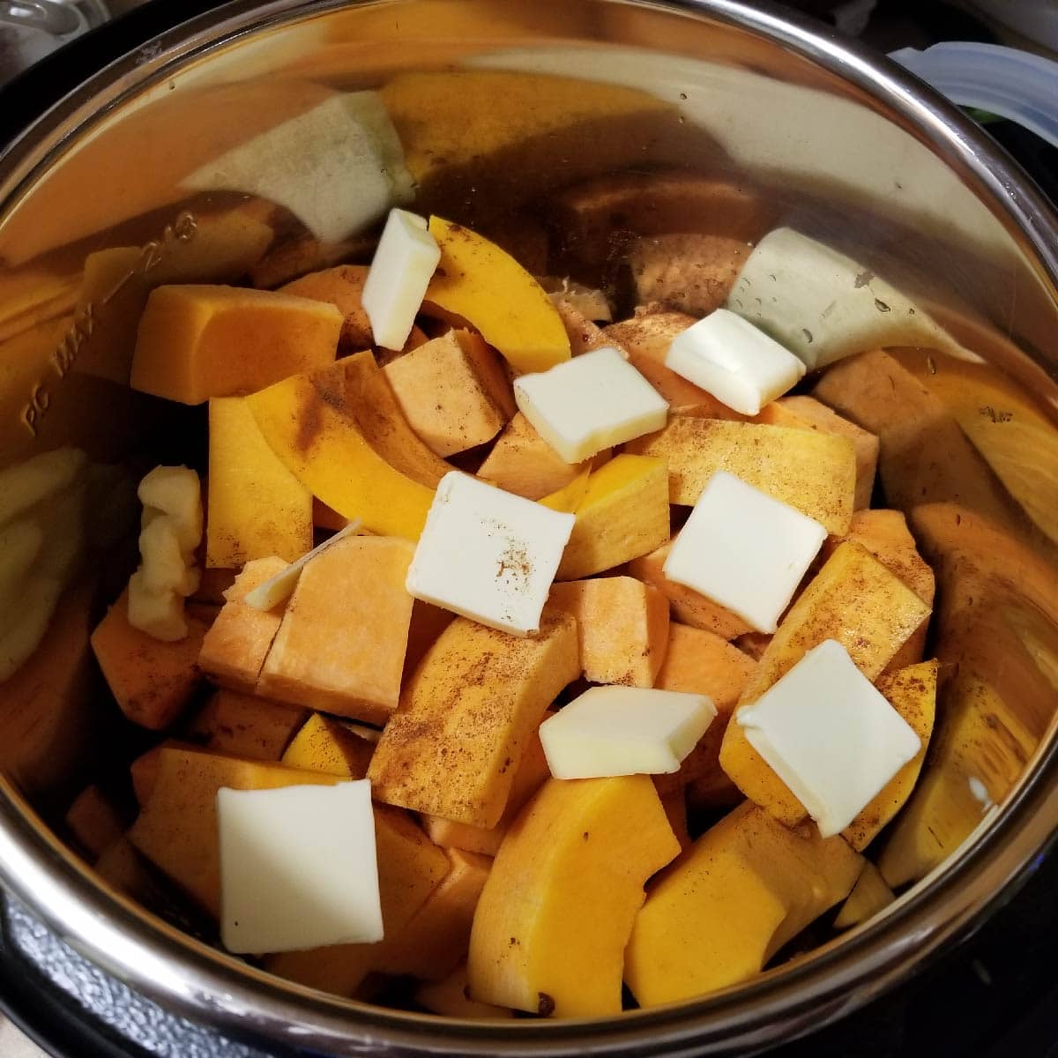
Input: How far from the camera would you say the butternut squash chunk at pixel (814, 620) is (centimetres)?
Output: about 35.2 cm
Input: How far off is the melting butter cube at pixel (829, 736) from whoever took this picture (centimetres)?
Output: about 32.9 cm
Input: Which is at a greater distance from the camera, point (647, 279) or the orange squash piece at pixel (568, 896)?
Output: point (647, 279)
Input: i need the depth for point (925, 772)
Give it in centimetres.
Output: about 34.1 cm
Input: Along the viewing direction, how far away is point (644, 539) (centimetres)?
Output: about 36.9 cm
